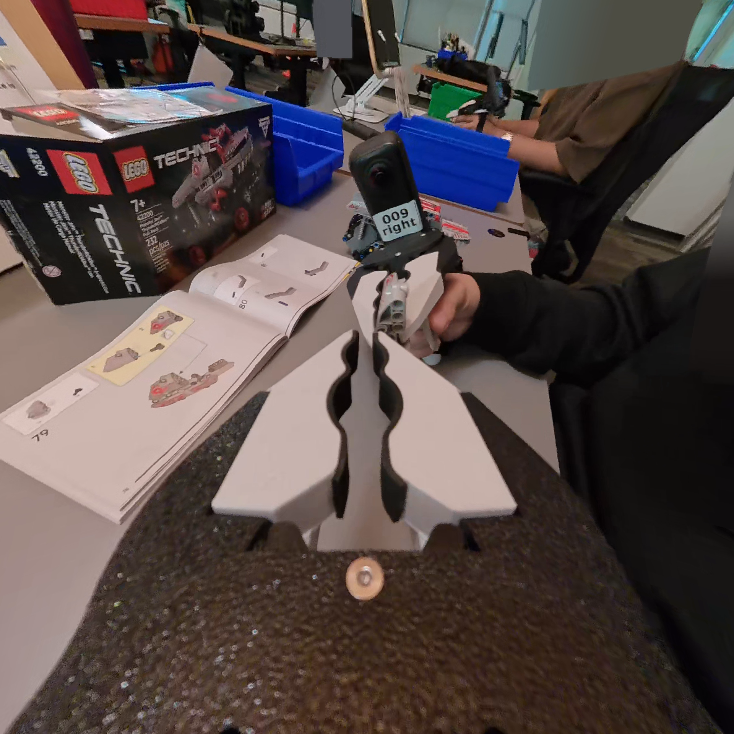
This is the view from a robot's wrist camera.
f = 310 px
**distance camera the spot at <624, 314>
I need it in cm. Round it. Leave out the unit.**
34

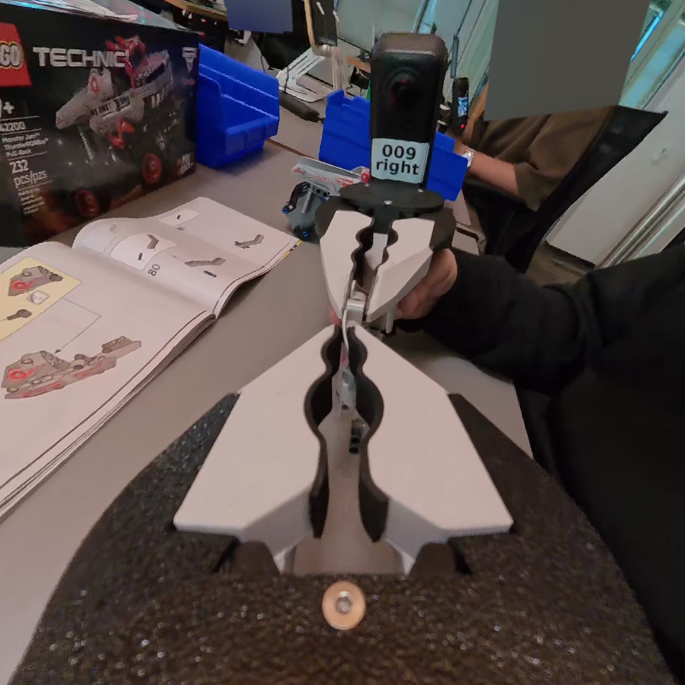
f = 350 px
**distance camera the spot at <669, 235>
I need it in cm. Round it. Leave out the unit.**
300

